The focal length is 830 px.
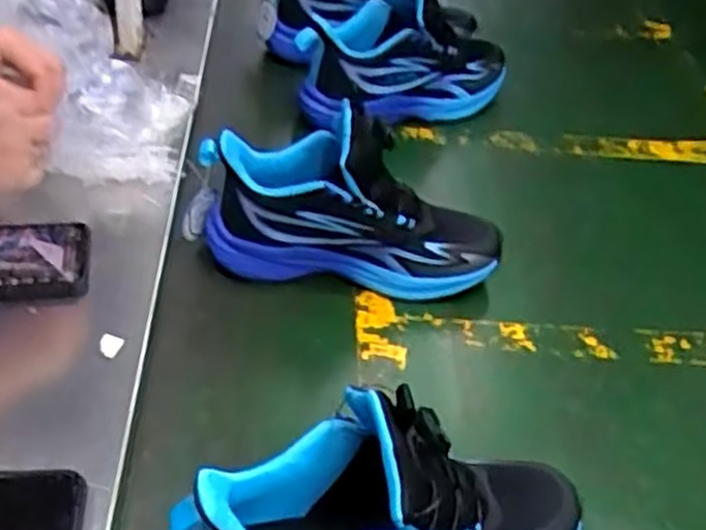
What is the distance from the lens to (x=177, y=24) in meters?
0.975

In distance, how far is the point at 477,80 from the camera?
0.920 meters

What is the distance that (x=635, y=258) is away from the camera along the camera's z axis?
0.790m

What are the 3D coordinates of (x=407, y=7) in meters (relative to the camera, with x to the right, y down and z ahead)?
(0.054, -0.257, 0.849)

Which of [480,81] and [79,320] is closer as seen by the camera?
[79,320]

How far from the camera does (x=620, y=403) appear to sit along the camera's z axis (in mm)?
637

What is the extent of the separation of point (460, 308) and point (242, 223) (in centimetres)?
19.4

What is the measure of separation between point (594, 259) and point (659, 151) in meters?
0.208

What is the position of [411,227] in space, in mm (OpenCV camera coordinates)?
(46, -29, 661)

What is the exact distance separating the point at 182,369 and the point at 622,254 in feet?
1.413

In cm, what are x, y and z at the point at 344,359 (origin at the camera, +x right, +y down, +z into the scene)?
(-0.7, 7.5, 65.3)

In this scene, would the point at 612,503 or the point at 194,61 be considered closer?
the point at 612,503

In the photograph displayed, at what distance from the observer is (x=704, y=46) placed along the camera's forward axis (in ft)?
4.353

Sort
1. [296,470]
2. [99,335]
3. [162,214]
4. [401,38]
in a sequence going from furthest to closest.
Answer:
[401,38]
[162,214]
[99,335]
[296,470]

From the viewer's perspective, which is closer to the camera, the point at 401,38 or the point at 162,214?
the point at 162,214

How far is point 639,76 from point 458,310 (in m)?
0.571

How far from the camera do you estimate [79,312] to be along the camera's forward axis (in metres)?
0.618

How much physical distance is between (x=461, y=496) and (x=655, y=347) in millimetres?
291

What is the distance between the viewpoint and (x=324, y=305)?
69.3cm

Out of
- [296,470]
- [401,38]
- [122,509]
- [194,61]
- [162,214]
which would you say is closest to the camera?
[296,470]

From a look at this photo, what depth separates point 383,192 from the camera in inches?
25.50

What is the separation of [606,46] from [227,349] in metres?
0.733

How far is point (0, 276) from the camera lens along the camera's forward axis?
63.0 cm
